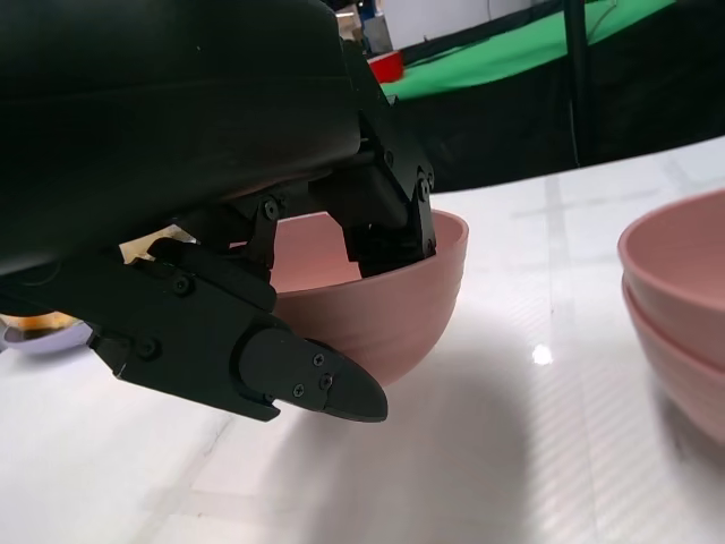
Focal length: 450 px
Taking depth into account, what's the distance between the spot at column 90, row 363 and the spot at column 348, row 226?
(1) 67.2 centimetres
(2) 34.6 centimetres
(2) 34.6 centimetres
What is the depth value of the spot at column 329, row 65?
(1) 8.3 centimetres
(2) 4.0 centimetres
(1) 8.3 centimetres
Depth reading at the spot at column 59, row 243?
(1) 5.8 centimetres
(2) 3.0 centimetres
(1) 5.8 centimetres
